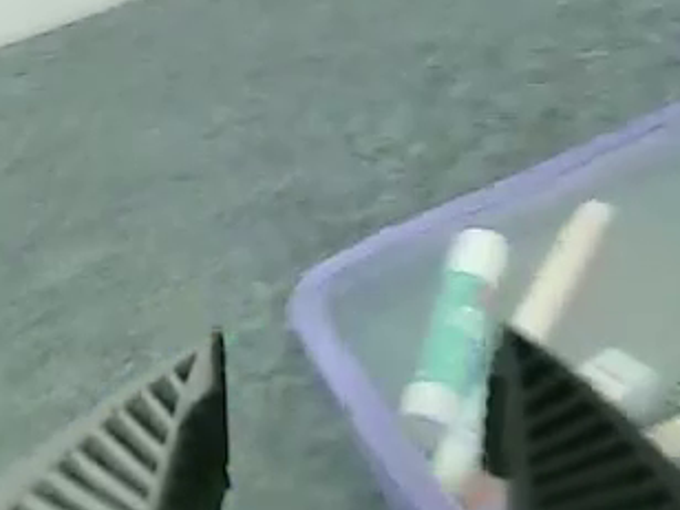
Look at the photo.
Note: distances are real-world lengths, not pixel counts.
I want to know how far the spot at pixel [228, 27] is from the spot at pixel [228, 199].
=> I get 12.9 cm.
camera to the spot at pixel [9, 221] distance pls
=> Close to 40.6 cm.
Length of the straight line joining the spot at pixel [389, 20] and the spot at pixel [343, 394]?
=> 24.0 cm
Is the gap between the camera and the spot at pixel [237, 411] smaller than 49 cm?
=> yes
